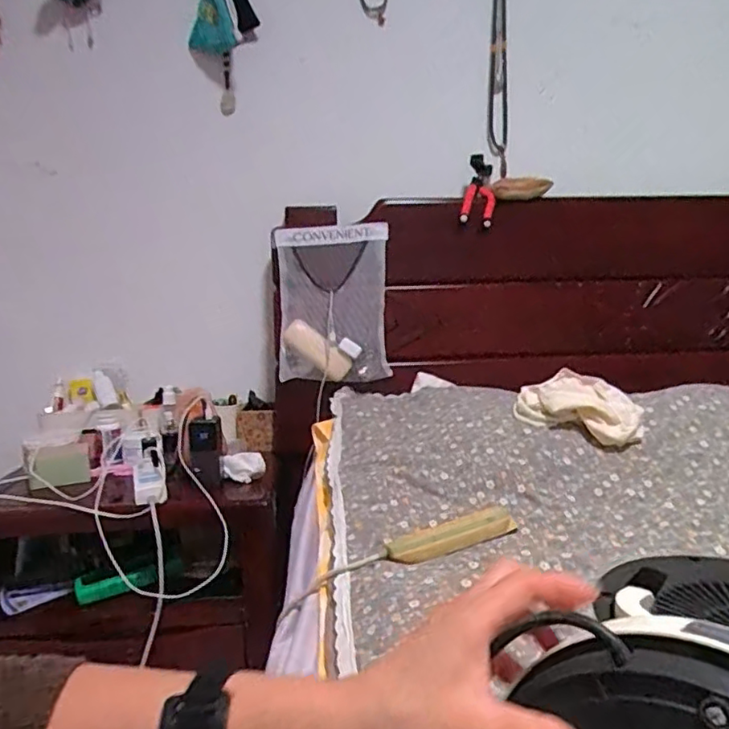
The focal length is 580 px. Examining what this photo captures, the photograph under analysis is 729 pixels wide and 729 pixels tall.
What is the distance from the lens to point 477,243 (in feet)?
4.480

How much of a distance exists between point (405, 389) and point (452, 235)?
378mm

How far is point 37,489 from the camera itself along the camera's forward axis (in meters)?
1.133

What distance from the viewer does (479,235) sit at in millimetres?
1360

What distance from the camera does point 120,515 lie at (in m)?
1.058

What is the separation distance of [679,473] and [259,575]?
3.140ft

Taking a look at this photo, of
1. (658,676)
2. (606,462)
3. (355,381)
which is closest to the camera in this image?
(658,676)

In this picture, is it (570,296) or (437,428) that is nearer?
(437,428)

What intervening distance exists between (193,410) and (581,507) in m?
0.735

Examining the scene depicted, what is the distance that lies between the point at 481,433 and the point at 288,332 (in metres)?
0.507

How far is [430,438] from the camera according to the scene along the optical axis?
3.413 ft

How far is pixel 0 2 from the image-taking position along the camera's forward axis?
3.961 feet

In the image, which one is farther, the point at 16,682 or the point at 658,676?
the point at 16,682

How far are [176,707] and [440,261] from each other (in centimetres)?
116.6

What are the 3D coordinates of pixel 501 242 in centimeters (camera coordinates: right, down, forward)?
(32.5, -28.9, 136.8)

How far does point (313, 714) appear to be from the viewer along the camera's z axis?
0.987ft

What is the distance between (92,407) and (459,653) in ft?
4.217

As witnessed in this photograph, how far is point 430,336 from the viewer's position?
136.0cm

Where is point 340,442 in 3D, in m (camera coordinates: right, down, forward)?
(-0.048, 0.156, 1.160)

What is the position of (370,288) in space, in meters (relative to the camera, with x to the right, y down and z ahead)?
(0.015, -0.179, 1.351)

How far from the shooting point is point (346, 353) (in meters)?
1.319

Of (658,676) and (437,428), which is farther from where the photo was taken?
(437,428)

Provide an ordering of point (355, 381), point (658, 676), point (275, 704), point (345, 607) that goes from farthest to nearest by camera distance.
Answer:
point (355, 381), point (345, 607), point (275, 704), point (658, 676)
